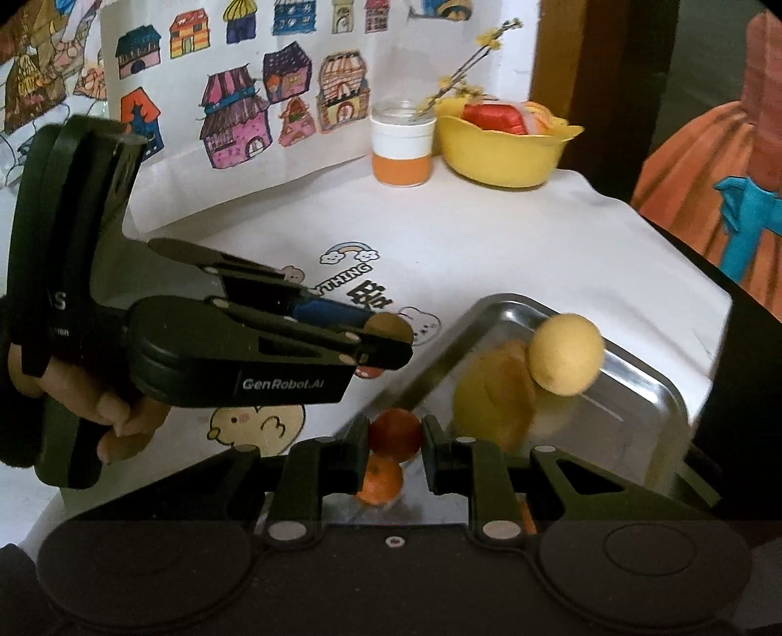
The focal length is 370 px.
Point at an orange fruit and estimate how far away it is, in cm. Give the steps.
Location: (395, 431)
Edge pixels: (387, 457), (404, 410)
Size in pixels = √((404 - 387)² + (457 - 410)²) = 50 px
Physical size ≈ 1.8 cm
Depth = focal length · physical size / size in pixels = 370 · 1.8 / 50 = 13.3 cm
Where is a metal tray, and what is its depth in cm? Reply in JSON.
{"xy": [628, 424], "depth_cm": 23.0}
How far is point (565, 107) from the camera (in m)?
0.45
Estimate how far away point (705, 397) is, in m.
0.23
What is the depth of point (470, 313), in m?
0.30
